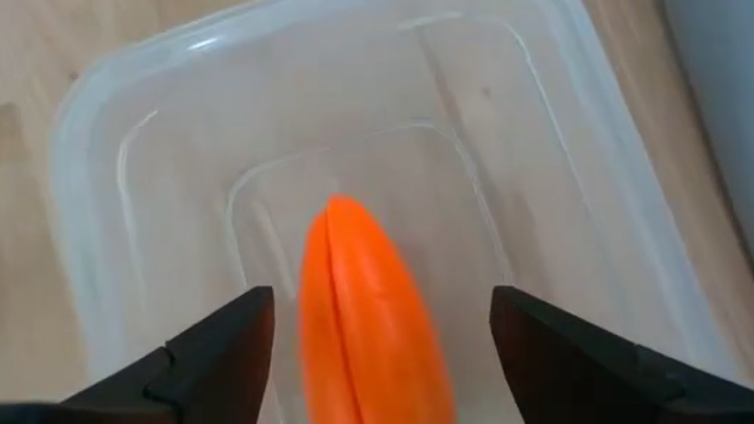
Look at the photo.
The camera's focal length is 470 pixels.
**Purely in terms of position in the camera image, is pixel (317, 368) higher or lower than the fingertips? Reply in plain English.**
Pixel (317, 368) is lower in the camera image.

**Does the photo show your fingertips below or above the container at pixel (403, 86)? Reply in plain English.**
In the photo, the fingertips are below the container at pixel (403, 86).

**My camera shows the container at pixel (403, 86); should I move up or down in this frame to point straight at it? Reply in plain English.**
To be aimed dead at the container at pixel (403, 86), I should move in my camera view up.

